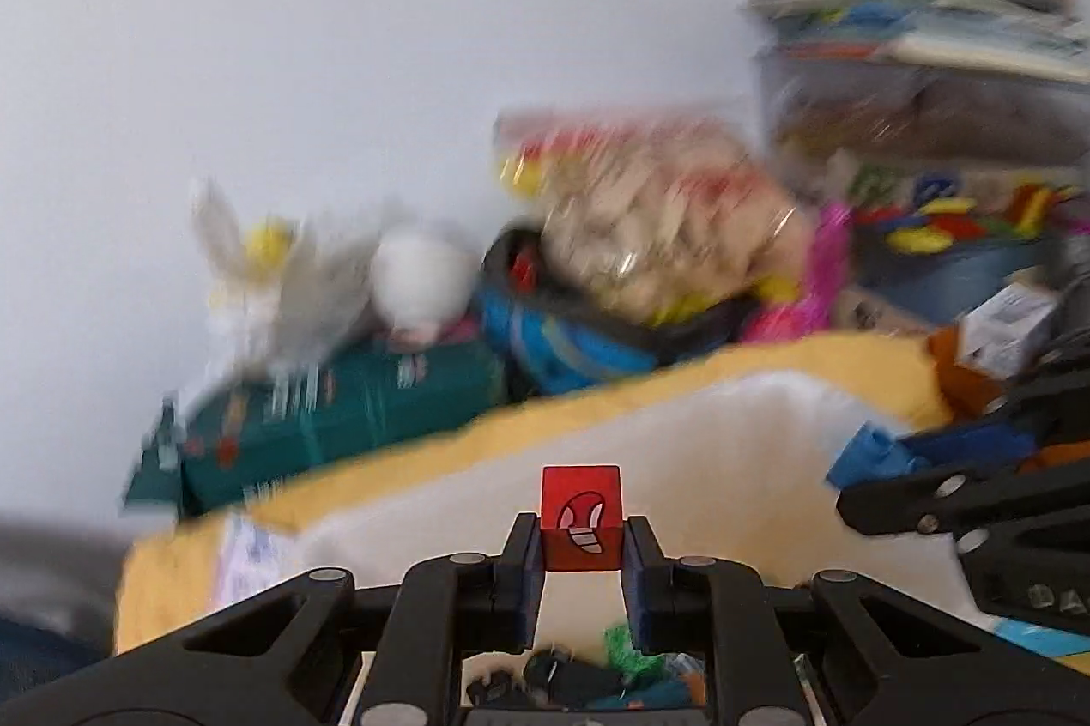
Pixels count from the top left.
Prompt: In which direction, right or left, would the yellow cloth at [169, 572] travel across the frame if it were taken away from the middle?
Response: left

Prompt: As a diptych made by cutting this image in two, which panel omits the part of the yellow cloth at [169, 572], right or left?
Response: right

